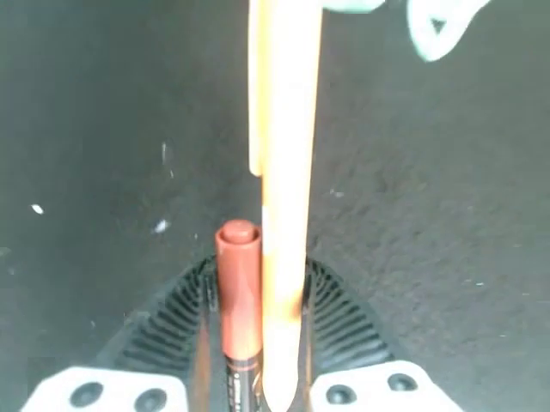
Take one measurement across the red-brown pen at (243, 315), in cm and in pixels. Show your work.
Physical span: about 1.3 cm
Opposite edges: (221, 316), (260, 315)
Span in pixels = sqrt((260 - 221)^2 + (316 - 315)^2) = 39 px
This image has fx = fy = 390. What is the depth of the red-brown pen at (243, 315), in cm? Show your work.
Depth = focal length * physical span / span in pixels = 390 * 1.3 / 39 = 13.0 cm
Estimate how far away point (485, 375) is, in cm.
23.7
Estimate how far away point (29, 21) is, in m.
0.19
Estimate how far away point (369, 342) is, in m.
0.09
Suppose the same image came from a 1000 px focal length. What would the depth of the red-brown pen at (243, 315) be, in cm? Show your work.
Depth = focal length * physical span / span in pixels = 1000 * 1.3 / 39 = 33.3 cm
